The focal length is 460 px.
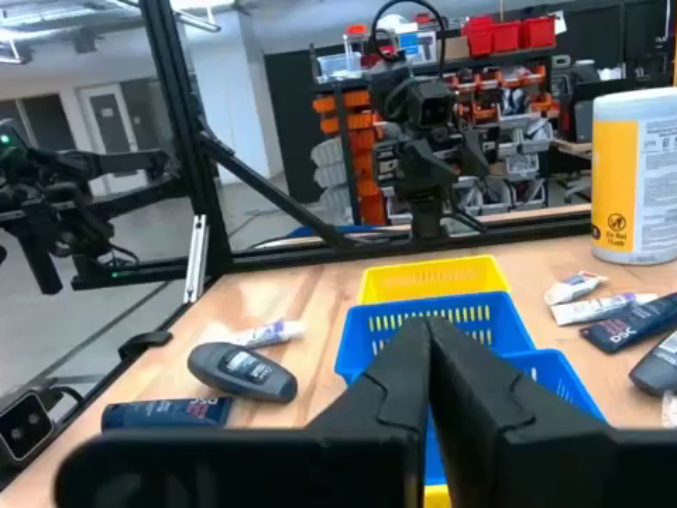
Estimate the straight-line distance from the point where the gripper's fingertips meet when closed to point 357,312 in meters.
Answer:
0.33

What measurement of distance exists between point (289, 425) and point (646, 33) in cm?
539.3

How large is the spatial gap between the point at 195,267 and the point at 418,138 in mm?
398

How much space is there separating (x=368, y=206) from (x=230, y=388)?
8.206 feet

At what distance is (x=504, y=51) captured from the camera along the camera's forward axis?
2136 millimetres

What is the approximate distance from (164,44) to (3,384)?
2.54 metres

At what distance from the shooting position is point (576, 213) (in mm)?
723

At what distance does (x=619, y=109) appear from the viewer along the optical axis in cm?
51.4

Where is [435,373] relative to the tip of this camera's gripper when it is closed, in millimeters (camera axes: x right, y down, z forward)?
(-2, 3, -23)

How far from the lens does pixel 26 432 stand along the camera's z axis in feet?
1.33

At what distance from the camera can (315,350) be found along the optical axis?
499 millimetres

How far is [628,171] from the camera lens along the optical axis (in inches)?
20.68

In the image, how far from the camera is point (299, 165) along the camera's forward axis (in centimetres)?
459.9

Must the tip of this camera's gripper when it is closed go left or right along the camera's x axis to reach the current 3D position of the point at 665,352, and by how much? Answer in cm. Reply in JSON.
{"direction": "right", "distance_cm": 23.9}

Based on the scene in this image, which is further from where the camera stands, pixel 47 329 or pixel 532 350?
pixel 47 329

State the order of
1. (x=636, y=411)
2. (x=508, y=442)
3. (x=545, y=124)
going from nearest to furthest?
(x=508, y=442) < (x=636, y=411) < (x=545, y=124)

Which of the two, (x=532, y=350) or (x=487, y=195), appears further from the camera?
(x=487, y=195)

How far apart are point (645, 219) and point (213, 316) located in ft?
1.89

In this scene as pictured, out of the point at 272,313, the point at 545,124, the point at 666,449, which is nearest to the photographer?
the point at 666,449

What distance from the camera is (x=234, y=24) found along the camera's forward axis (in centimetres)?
478.8

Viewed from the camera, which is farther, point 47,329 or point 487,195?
point 47,329

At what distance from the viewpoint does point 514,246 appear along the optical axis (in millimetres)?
700

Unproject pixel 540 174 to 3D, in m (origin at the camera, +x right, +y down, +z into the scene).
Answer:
(1.028, -0.405, 2.226)

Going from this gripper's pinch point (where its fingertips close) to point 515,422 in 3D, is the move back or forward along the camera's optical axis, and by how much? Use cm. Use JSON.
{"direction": "back", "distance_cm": 5.1}

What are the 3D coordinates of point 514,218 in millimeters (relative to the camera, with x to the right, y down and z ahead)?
(325, -67, 816)

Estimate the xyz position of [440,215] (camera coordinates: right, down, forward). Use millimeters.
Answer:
(169, -64, 736)
